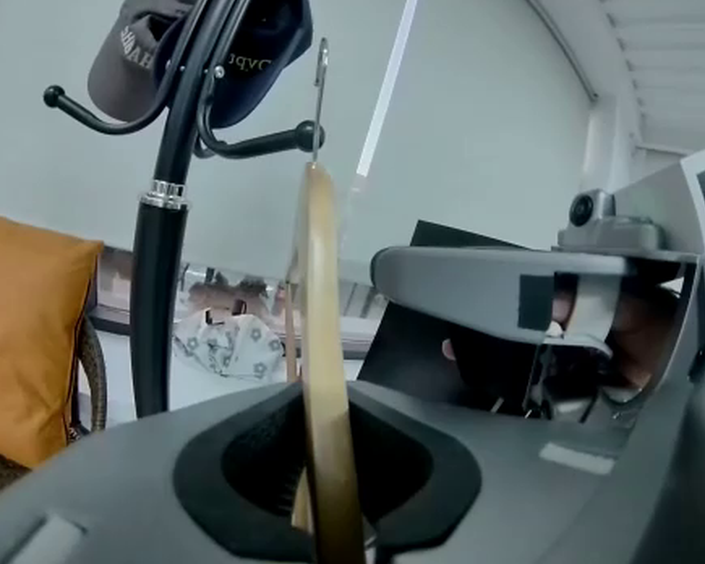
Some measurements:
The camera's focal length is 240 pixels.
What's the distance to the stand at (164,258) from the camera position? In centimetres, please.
19.5 cm
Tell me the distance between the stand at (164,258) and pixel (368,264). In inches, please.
27.2 in
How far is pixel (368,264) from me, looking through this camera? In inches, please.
33.2 in
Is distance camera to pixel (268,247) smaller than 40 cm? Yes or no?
No
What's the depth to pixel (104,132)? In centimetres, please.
12.8 cm
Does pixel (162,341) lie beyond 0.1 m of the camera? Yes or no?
Yes
